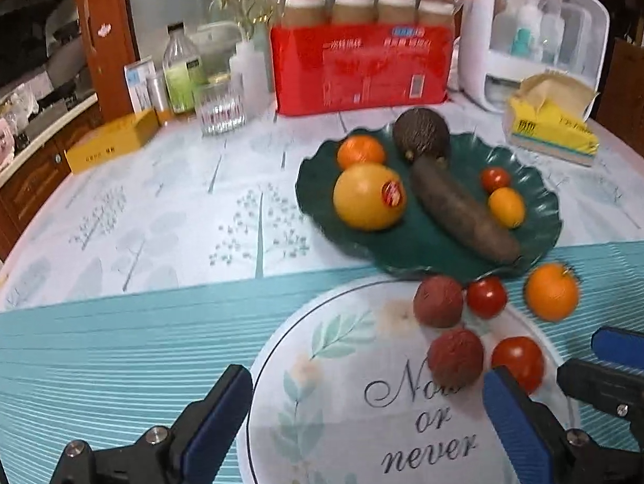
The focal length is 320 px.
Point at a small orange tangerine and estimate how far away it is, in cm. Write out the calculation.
Position in the image: (361, 151)
Endpoints: (336, 155), (383, 146)
Size in the image = sqrt((383 - 336)^2 + (155 - 146)^2) = 48 px
Actual size ≈ 4.5 cm
Distance from the camera = focal length * actual size / size in the image = 320 * 4.5 / 48 = 30.0 cm
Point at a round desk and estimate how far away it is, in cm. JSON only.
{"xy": [119, 221], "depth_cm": 28.7}
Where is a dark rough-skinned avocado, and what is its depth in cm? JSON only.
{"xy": [421, 133], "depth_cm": 29.3}
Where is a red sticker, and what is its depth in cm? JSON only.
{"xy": [393, 194], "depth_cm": 22.7}
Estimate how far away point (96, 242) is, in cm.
26.5
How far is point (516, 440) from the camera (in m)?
0.081
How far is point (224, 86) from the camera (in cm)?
37.6
